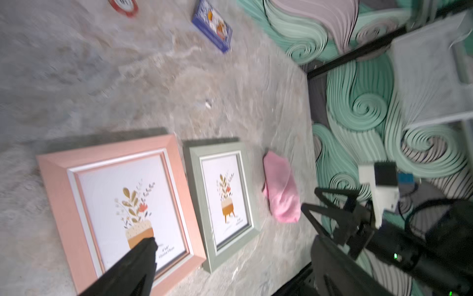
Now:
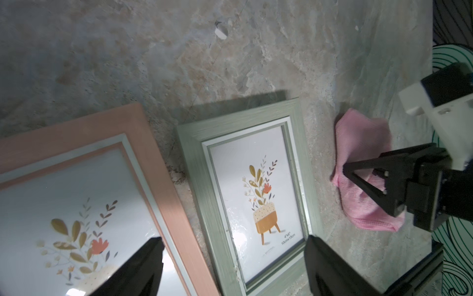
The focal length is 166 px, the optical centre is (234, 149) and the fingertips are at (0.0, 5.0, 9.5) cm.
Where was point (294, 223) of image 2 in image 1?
[242, 213]
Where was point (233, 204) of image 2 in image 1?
[211, 195]
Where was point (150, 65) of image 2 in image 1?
[174, 116]
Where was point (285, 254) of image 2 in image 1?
[237, 231]
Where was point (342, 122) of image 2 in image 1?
[266, 158]
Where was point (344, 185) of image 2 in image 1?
[270, 195]
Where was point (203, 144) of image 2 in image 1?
[199, 158]
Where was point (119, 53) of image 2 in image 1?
[162, 108]
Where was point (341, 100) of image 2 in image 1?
[266, 146]
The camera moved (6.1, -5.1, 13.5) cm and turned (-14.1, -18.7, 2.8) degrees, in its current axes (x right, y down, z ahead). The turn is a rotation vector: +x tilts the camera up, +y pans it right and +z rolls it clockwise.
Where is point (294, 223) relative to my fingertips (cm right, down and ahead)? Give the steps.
Same point in image 1: (242, 213)
Lens distortion: small
Without the rotation = (242, 213) rotated by (14.1, 18.7, -2.8) degrees = (299, 170)
Shift in y = 170 - 223 = -53 px
Pixels from centre = 170 - 149 = 21 px
Depth = (focal length * move down - pixels from centre * move ahead) / shift = (166 * (-5.1) - 21 * 13.5) / (-53) = (-846.6 - 283.5) / (-53) = -1130.1 / (-53) = 21.3 cm
Right of the camera: about 7.7 cm
Down from the camera: about 9.0 cm
From the fingertips = (right, down, depth) - fingertips = (7.7, 9.0, 21.3) - (0.0, 5.0, 9.5) = (7.7, 4.0, 11.8) cm
If I closed now, would that point be between the fingertips? no
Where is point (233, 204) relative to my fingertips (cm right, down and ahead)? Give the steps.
Same point in image 1: (211, 195)
Lens distortion: small
Without the rotation = (211, 195) rotated by (14.1, 18.7, -2.8) degrees = (267, 153)
Shift in y = 153 - 204 = -51 px
Pixels from centre = 153 - 149 = 4 px
Depth = (focal length * move down - pixels from centre * move ahead) / shift = (166 * (-5.1) - 4 * 13.5) / (-51) = (-846.6 - 54) / (-51) = -900.6 / (-51) = 17.7 cm
Right of the camera: about 0.0 cm
Down from the camera: about 5.5 cm
From the fingertips = (right, down, depth) - fingertips = (0.0, 5.5, 17.7) - (0.0, 5.0, 9.5) = (0.0, 0.5, 8.2) cm
If I closed now, would that point be between the fingertips? no
